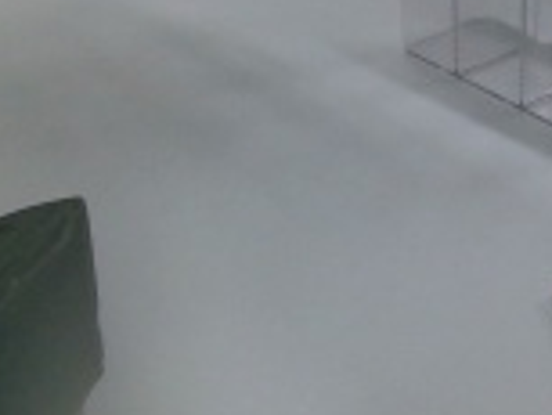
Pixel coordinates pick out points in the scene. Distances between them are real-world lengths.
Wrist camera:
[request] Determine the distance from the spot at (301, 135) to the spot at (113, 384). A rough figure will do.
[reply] 135 mm.
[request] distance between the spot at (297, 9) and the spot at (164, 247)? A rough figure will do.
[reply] 209 mm.
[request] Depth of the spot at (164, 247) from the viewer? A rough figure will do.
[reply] 274 mm.
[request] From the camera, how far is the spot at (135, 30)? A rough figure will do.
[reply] 444 mm.
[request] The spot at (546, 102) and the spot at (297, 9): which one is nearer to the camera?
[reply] The spot at (546, 102).
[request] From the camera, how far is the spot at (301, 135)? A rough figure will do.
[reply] 320 mm.
